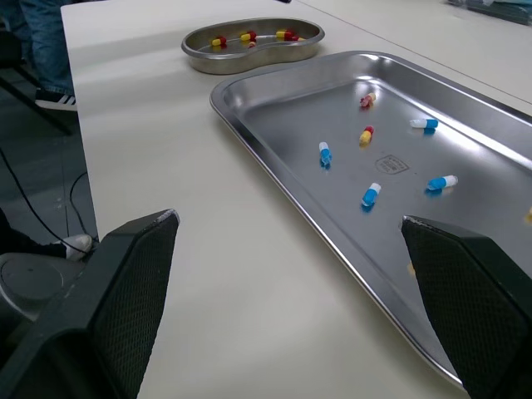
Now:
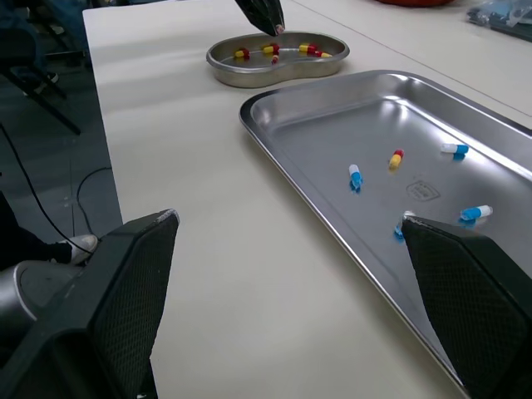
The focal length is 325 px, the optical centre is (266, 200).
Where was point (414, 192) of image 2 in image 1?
[382, 166]
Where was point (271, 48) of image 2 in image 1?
[248, 36]
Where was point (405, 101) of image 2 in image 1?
[378, 81]
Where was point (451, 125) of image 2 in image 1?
[422, 102]
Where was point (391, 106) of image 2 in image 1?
[364, 86]
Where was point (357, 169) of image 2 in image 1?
[326, 146]
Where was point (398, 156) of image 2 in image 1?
[368, 132]
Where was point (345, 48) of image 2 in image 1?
[320, 32]
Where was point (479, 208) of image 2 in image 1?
[444, 178]
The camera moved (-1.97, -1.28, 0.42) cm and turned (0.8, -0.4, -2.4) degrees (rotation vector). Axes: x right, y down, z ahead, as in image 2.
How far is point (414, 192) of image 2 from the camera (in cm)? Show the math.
Same point in image 1: (382, 166)
Lens distortion: small
Corrected for the turn = (382, 166) rotated by (-0.8, 0.4, 2.4) degrees = (386, 175)
Shift in x = 386 − 414 = -28 px
Pixels from centre = 386 − 266 = 120 px
Depth = (focal length × move right − pixels from centre × move ahead) ÷ shift = (325 × (-1.97) − 120 × 0.42) ÷ (-28) = (-640.25 − 50.4) ÷ (-28) = -690.65 ÷ (-28) = 24.7 cm
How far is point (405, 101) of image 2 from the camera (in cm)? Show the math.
Same point in image 1: (378, 81)
Lens distortion: small
Corrected for the turn = (378, 81) rotated by (-0.8, 0.4, 2.4) degrees = (385, 91)
Shift in x = 385 − 405 = -20 px
Pixels from centre = 385 − 266 = 119 px
Depth = (focal length × move right − pixels from centre × move ahead) ÷ shift = (325 × (-1.97) − 119 × 0.42) ÷ (-20) = (-640.25 − 49.98) ÷ (-20) = -690.23 ÷ (-20) = 34.5 cm
